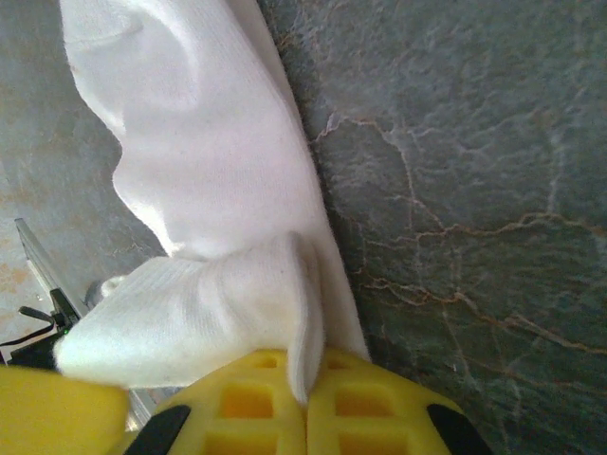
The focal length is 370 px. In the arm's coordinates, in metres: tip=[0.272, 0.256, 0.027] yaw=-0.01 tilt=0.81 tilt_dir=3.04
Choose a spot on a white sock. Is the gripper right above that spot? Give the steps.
White sock: at (182, 76)
Going straight down, the gripper lands at: (338, 342)
Error right in the image ≈ -0.044 m
Error up in the image ≈ 0.068 m
Image right, in the arm's axes = (cos(yaw), sin(yaw)) = (cos(-0.01), sin(-0.01)) = (1.000, -0.010)
Image up, in the arm's axes = (-sin(yaw), cos(yaw)) = (0.010, 1.000)
Move = error right * image right + error up * image up = -0.044 * (1.000, -0.010) + 0.068 * (0.010, 1.000) = (-0.043, 0.068) m
New position = tip + move = (0.272, 0.256) + (-0.043, 0.068) = (0.229, 0.324) m
Length of the move = sqrt((-0.043)^2 + 0.068^2) = 0.080 m
Lined up (within 0.02 m)? 0.080 >= 0.02, so no
